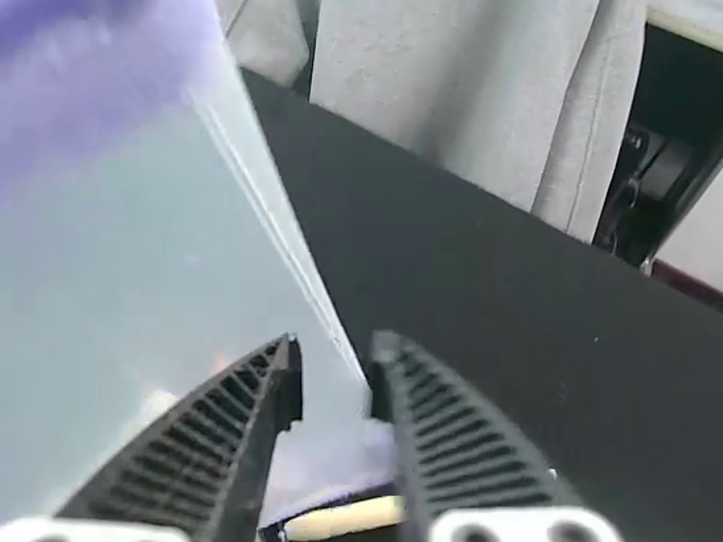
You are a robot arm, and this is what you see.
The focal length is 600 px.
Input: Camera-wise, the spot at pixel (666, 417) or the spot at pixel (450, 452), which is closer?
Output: the spot at pixel (450, 452)
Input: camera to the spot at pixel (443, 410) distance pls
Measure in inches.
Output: 4.0 inches
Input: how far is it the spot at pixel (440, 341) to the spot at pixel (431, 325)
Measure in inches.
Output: 0.5 inches
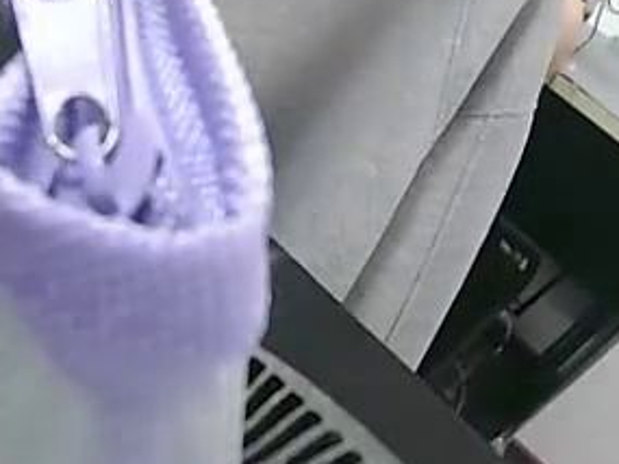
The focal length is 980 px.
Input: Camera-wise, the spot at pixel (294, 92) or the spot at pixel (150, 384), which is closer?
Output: the spot at pixel (150, 384)
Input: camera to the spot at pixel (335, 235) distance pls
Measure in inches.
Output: 31.4 inches
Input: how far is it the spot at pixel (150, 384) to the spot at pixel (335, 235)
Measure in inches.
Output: 28.1 inches
